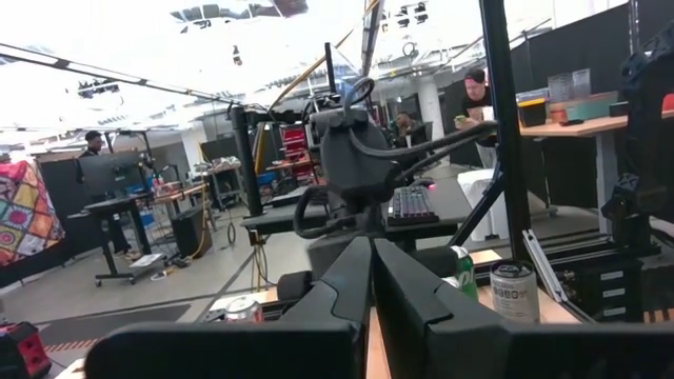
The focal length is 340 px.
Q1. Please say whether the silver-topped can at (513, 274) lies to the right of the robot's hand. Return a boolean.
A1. true

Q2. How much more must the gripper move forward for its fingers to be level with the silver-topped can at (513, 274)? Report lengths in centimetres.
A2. 29.7 centimetres

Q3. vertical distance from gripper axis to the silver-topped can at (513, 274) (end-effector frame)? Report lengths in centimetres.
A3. down: 20.4 centimetres

